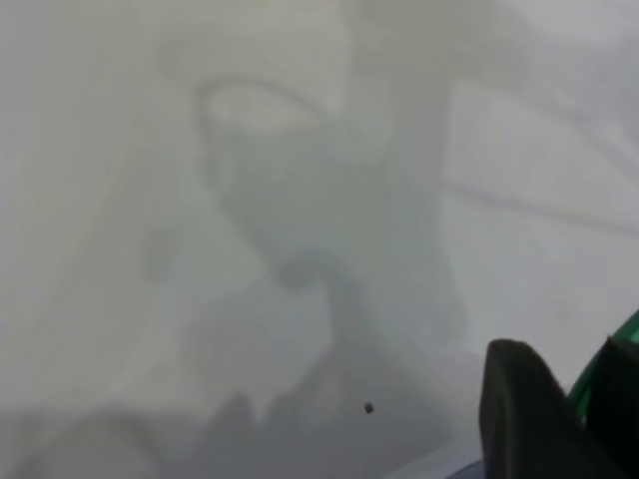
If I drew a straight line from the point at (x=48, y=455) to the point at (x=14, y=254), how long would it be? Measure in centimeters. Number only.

8.1

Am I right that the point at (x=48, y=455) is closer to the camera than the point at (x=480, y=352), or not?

yes

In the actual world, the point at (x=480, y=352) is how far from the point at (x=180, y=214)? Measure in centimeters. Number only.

16.4

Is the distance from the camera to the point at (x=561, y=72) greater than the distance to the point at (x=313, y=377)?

yes

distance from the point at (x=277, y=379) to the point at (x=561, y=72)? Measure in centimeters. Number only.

28.8

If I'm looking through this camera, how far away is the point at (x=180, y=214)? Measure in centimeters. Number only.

28.2

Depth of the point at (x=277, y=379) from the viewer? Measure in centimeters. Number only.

27.1

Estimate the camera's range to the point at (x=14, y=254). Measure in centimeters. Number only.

25.1

